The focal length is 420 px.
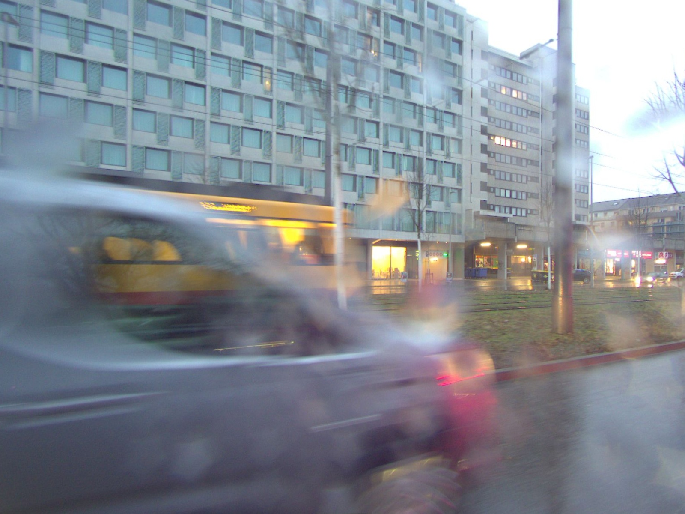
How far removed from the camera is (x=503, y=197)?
69467mm

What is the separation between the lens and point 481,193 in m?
63.7

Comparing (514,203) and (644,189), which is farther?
(514,203)

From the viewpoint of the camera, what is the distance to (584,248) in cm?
6106

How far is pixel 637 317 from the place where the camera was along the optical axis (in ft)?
33.8

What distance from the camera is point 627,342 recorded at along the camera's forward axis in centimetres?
698

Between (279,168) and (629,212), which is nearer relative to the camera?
(629,212)

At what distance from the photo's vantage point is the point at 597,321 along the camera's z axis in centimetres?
914

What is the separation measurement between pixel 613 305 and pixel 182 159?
32.4 meters

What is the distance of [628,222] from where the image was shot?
3019cm

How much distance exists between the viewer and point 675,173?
10847 millimetres

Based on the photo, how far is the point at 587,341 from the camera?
7257mm

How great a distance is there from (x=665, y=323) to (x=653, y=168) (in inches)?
169

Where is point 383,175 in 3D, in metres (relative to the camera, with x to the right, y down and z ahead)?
(4.39, -8.20, 44.17)

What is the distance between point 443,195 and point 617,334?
41.7m

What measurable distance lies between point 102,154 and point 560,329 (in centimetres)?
3466

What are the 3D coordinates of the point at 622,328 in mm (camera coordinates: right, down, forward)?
(5725, 1406, 8352)

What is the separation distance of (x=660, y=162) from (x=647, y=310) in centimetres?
406

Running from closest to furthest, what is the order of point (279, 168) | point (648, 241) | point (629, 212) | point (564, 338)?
point (564, 338)
point (629, 212)
point (279, 168)
point (648, 241)

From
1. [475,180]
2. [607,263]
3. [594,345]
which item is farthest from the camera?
[607,263]

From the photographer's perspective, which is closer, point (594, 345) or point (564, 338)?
point (594, 345)

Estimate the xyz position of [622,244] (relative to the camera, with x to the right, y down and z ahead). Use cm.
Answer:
(4601, -196, 6717)

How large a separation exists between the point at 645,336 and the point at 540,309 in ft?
13.0
